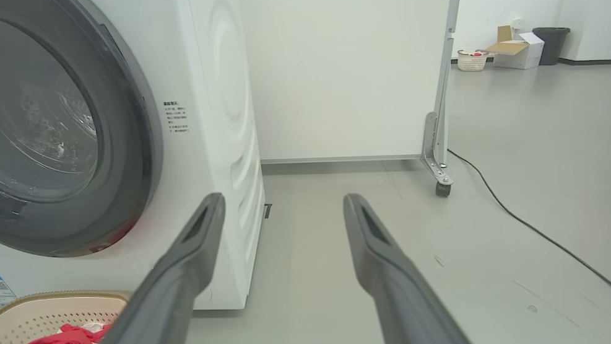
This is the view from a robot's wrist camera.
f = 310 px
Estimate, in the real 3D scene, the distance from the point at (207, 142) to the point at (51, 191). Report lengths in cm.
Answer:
approx. 32.4 cm
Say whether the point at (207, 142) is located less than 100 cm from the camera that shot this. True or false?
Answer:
true
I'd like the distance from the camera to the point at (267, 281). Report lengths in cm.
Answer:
approx. 73.6 cm
